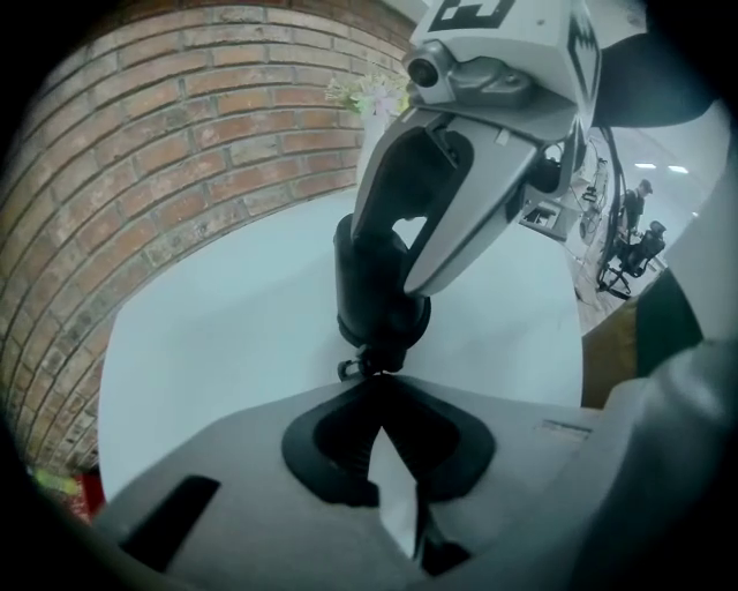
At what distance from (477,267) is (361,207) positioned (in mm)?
177

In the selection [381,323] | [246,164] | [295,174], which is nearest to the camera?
[381,323]

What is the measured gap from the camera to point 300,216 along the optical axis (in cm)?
35.8

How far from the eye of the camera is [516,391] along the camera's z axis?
105mm

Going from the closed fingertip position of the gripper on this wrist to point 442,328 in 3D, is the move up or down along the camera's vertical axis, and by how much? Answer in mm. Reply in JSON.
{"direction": "up", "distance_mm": 20}

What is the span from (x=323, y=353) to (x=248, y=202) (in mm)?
404

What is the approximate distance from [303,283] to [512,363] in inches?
9.08

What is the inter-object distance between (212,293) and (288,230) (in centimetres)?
18.1

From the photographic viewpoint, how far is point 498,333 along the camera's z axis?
0.143m

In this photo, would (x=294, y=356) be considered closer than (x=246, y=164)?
Yes

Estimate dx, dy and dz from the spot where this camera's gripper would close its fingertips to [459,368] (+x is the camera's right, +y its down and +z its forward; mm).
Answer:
(60, 8, 15)

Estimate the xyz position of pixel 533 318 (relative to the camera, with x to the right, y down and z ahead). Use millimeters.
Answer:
(175, 28, 151)

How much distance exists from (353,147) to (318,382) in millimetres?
611

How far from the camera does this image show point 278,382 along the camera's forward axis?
11.8cm

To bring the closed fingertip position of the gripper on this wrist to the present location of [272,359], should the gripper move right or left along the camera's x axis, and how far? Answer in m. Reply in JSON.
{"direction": "left", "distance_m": 0.095}

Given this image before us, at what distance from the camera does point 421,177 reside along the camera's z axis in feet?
0.390

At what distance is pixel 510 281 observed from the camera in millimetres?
193

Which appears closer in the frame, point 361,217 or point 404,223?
point 361,217

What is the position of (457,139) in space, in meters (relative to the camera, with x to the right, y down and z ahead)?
(0.043, -0.079, 0.067)

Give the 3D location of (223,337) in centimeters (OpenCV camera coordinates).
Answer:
(-15.5, 4.7, 14.3)

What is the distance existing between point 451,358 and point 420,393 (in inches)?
2.58

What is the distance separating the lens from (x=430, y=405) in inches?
2.59

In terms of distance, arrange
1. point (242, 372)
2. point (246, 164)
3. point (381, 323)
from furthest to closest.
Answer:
point (246, 164), point (242, 372), point (381, 323)

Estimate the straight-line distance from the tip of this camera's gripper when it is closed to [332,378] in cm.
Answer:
4.4

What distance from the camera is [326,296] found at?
18.5 cm

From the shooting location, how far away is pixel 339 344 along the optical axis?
0.472 feet

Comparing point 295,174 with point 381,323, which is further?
point 295,174
